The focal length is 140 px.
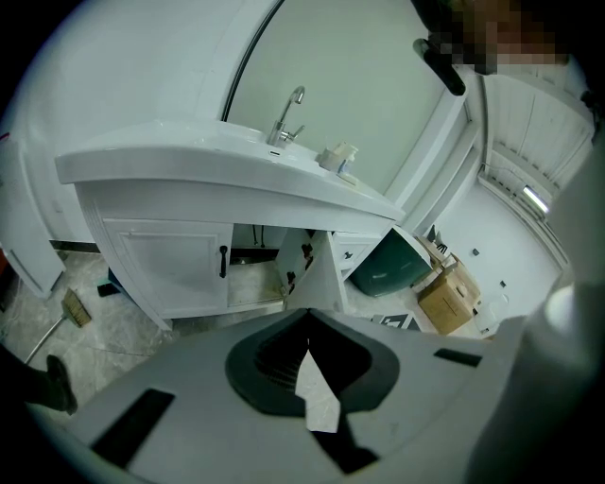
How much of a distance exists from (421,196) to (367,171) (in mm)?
1474

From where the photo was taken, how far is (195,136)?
1.161ft

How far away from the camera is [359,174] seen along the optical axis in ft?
3.568

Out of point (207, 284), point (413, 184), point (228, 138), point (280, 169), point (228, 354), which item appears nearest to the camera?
point (228, 354)

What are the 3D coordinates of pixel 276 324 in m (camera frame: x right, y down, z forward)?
(-0.018, 0.052, 0.080)

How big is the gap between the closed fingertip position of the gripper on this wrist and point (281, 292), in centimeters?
63.6

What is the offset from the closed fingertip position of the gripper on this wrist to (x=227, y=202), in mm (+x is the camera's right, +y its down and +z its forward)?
(-154, -125, 134)

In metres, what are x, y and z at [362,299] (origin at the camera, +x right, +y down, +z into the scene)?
(0.521, 0.531, 1.191)

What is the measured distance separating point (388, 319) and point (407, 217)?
8.365 ft

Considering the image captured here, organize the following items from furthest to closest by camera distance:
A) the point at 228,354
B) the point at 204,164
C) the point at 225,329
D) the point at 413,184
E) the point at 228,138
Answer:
the point at 413,184, the point at 228,138, the point at 204,164, the point at 225,329, the point at 228,354

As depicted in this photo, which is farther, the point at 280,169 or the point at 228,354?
the point at 280,169

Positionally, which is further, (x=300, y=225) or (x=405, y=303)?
(x=405, y=303)

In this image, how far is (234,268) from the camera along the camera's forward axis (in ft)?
2.223

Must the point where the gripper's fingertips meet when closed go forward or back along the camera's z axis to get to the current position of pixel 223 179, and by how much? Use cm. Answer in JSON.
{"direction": "forward", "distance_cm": 8.4}

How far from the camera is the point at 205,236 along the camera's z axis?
274mm

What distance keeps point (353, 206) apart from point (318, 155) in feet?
1.607

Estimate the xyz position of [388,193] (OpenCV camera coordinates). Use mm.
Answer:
(920, -523, 1392)

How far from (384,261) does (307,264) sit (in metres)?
0.705

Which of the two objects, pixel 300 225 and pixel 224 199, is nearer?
pixel 224 199

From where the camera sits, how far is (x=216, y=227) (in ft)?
0.888

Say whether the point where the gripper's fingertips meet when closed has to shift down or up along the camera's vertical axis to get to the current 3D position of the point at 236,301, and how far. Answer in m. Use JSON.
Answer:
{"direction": "down", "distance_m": 0.215}

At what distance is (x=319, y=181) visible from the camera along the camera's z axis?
28.0cm

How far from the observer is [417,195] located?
1742mm

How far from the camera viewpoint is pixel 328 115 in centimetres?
68.2

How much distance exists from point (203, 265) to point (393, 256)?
1005 millimetres

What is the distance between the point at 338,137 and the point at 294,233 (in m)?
0.715

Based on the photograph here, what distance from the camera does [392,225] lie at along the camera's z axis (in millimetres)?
596
